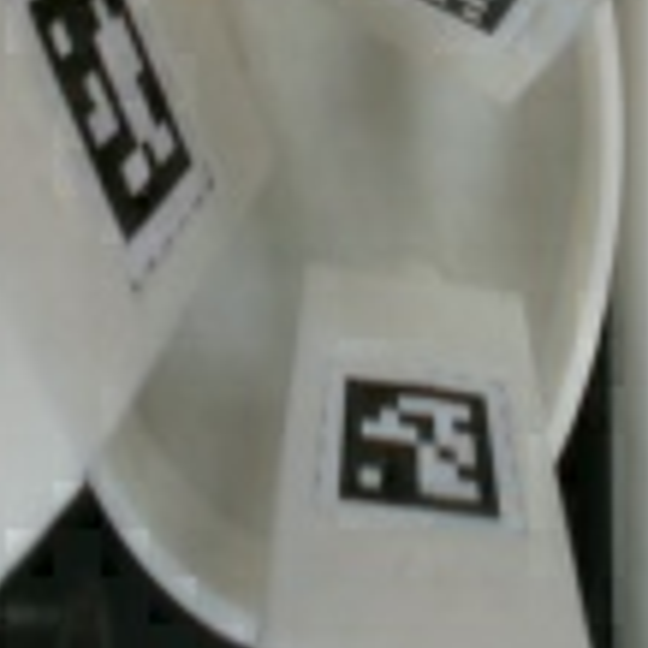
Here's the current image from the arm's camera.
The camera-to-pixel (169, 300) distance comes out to twelve centimetres.
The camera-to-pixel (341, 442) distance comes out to twelve centimetres.
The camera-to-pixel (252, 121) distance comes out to sixteen centimetres.
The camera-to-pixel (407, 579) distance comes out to ten centimetres.
